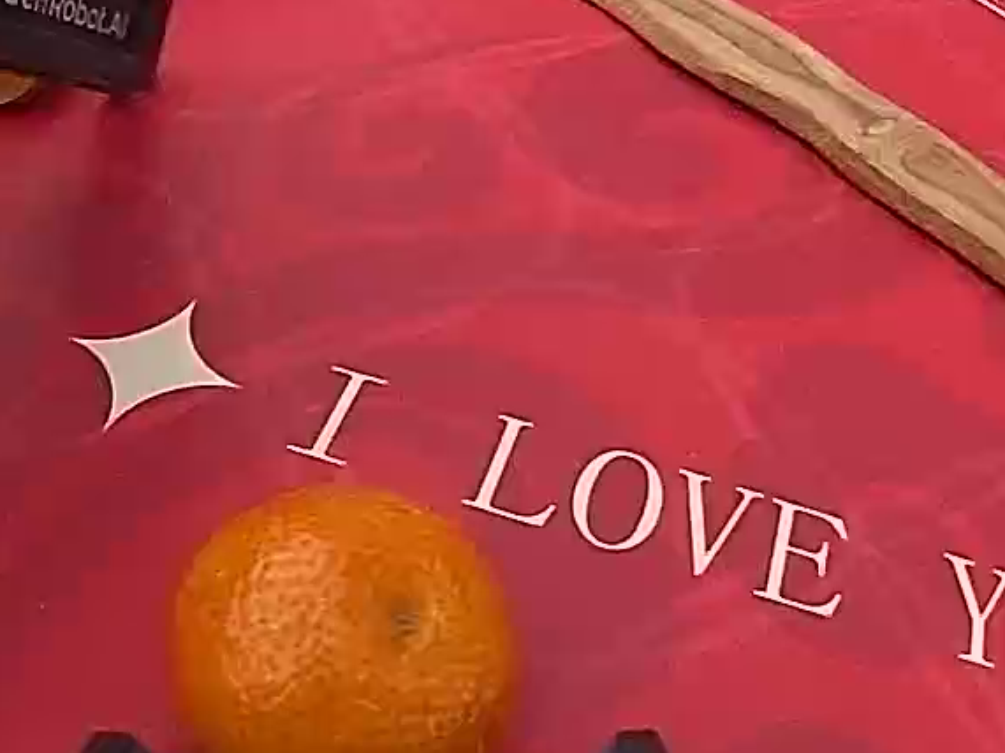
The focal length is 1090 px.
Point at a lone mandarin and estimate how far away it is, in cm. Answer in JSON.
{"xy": [347, 658], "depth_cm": 10.4}
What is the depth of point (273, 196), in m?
0.196
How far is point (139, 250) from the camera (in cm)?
18.8
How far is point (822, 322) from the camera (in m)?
0.177
